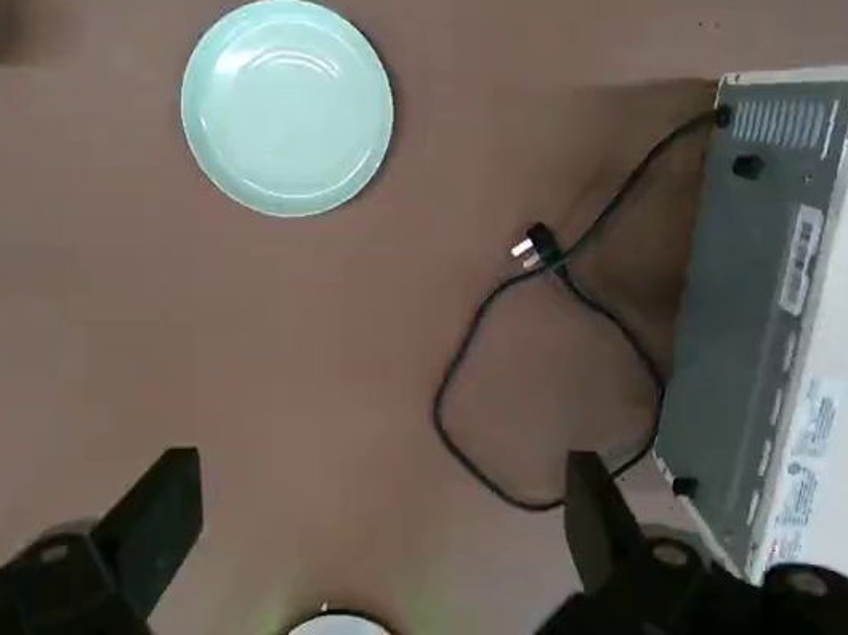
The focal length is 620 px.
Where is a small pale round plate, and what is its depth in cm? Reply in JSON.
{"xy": [286, 93], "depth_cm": 54.6}
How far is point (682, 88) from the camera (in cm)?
54.7
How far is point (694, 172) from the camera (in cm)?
56.5
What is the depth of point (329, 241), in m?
0.587
